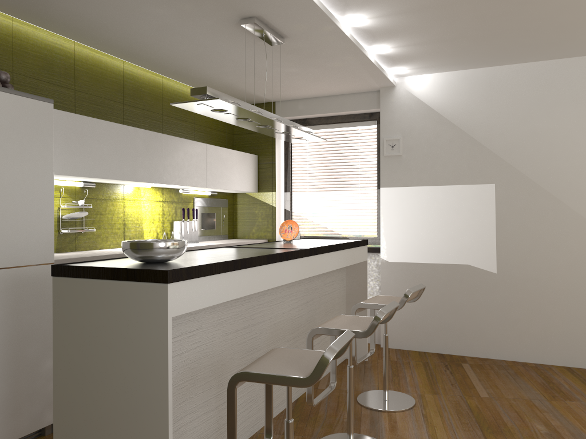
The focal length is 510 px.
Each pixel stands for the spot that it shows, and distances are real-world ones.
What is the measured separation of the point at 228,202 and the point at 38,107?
3024 mm

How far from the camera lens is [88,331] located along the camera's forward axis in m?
2.24

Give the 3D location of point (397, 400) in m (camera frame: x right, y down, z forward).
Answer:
(0.76, 1.31, 3.67)

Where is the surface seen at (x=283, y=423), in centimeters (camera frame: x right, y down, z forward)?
(-6, 133, 331)

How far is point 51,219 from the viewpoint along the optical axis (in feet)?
10.3

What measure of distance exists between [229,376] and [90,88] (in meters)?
2.57

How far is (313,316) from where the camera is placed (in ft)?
13.3

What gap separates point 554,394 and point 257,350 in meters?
2.34

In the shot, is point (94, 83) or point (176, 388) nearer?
point (176, 388)

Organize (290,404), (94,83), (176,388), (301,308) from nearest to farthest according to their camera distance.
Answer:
(290,404) → (176,388) → (301,308) → (94,83)

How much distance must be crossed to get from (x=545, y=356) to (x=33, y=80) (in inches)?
188

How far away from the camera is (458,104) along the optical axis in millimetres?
4895

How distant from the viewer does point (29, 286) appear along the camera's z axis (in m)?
3.01

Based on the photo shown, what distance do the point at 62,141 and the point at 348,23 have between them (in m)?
2.16

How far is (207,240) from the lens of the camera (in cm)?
552

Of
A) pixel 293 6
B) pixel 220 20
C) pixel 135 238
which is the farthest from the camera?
pixel 135 238

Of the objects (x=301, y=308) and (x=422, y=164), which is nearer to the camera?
(x=301, y=308)

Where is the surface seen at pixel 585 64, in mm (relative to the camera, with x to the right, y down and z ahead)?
(2568, -1358, 4452)

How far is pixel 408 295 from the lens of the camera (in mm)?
3416

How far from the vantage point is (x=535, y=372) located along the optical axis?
14.3ft

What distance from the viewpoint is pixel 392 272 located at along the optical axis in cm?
517

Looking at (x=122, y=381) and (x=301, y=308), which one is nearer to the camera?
(x=122, y=381)

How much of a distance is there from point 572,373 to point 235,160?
375 cm
